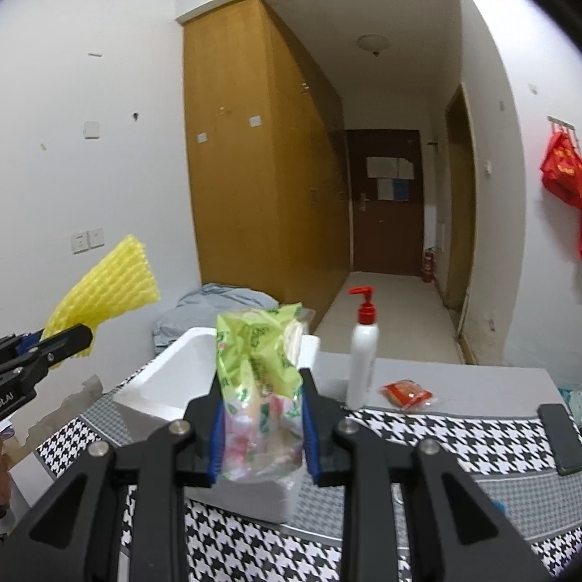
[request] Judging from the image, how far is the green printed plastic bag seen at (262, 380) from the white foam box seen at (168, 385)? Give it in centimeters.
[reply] 23.2 centimeters
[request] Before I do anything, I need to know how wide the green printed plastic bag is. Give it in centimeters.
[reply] 3.1 centimeters
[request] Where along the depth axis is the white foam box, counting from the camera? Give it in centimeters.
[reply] 30.1 centimeters
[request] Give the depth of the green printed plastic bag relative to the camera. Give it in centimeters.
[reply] 10.7 centimeters
